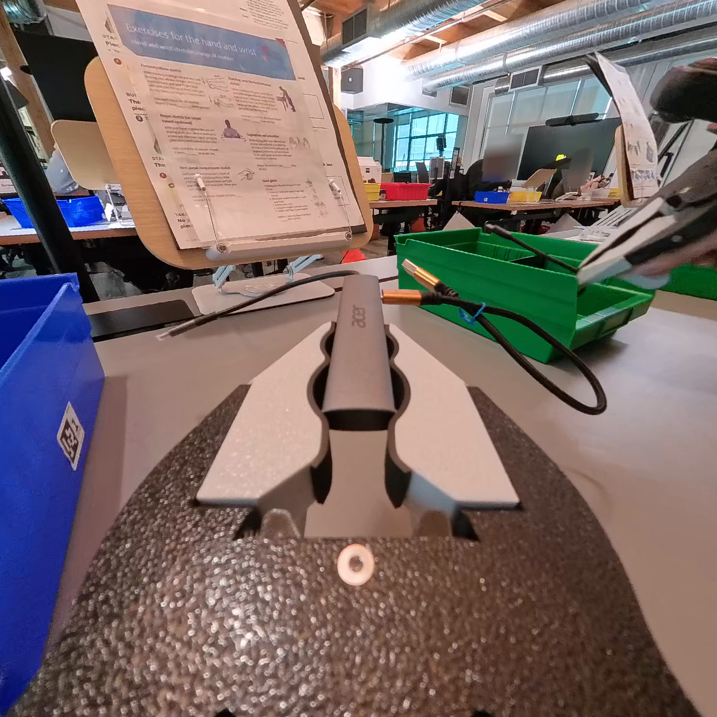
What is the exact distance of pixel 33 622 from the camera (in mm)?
127

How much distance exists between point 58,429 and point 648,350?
1.888ft

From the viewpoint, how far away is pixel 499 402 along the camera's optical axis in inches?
11.15

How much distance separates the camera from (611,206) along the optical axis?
3.87m

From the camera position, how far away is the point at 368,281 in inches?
6.70

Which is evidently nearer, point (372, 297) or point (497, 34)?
point (372, 297)

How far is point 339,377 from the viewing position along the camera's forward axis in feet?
0.31

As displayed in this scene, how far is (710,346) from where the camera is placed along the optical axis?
1.264 ft

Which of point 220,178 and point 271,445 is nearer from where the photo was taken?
point 271,445

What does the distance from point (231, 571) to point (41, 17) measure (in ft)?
23.48

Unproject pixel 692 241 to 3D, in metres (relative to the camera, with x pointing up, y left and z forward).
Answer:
(0.097, -0.279, 0.251)

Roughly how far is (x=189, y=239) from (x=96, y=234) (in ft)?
4.18

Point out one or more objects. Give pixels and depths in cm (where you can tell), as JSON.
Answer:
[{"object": "wooden document stand", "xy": [158, 236], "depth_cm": 34.3}, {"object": "green bin", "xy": [504, 295], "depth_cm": 35.2}, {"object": "thin black lead", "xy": [258, 297]}, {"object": "braided black cable", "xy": [562, 361]}, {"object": "blue bin", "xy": [38, 388], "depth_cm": 16.7}, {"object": "grey USB hub", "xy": [359, 361], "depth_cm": 10.3}]

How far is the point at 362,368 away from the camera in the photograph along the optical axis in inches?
3.94

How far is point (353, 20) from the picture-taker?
4.25 meters

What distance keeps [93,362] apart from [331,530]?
272 millimetres

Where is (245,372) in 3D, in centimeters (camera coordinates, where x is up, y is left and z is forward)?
(-1.5, 12.2, 32.4)

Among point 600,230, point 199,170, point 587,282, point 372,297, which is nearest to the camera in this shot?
point 372,297
